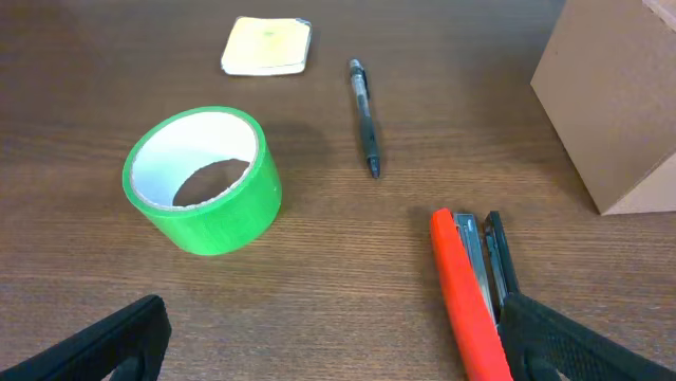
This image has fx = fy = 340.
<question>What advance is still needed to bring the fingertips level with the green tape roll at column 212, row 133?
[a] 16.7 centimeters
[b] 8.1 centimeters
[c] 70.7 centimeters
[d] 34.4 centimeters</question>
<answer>[a] 16.7 centimeters</answer>
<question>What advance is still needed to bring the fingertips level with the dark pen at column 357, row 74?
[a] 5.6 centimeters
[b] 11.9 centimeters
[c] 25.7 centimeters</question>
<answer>[c] 25.7 centimeters</answer>
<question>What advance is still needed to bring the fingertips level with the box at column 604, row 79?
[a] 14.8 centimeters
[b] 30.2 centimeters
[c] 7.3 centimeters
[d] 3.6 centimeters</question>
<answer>[a] 14.8 centimeters</answer>
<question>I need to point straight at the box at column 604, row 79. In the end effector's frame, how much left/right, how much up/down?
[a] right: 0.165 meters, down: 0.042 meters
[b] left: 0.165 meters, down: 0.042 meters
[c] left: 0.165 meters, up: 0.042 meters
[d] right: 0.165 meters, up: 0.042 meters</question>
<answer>[d] right: 0.165 meters, up: 0.042 meters</answer>
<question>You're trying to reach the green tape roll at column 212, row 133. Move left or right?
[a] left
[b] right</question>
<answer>[a] left</answer>
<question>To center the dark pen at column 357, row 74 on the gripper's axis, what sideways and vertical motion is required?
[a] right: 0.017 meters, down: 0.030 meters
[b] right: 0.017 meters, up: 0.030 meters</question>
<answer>[b] right: 0.017 meters, up: 0.030 meters</answer>
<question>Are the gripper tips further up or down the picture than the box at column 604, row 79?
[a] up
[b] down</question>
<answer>[b] down</answer>
